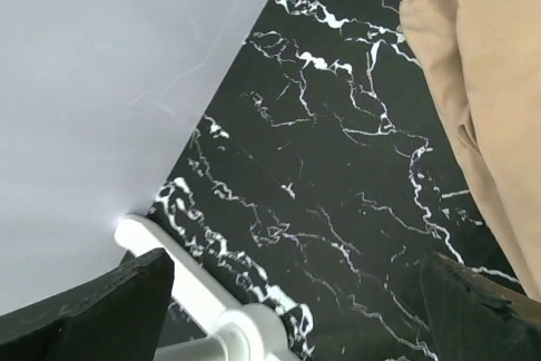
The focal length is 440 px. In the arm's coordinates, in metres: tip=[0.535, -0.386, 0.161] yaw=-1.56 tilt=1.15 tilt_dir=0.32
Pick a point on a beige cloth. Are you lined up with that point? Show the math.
Beige cloth: pixel (530, 32)
Where the gripper would land if it went straight down: (429, 275)
Offset right in the image ≈ 0.071 m
Offset up in the image ≈ 0.114 m
Image right, in the arm's axes = (cos(yaw), sin(yaw)) = (cos(-1.56), sin(-1.56)) = (0.011, -1.000)
Image up, in the arm's axes = (-sin(yaw), cos(yaw)) = (1.000, 0.011)
Move = offset right · image right + offset up · image up = 0.071 · (0.011, -1.000) + 0.114 · (1.000, 0.011) = (0.115, -0.070) m
New position = tip + move = (0.535, -0.386) + (0.115, -0.070) = (0.650, -0.456) m
Distance to move = √(0.115² + (-0.070)²) = 0.135 m
Lined up (within 0.02 m)? 0.135 ≥ 0.02, so no
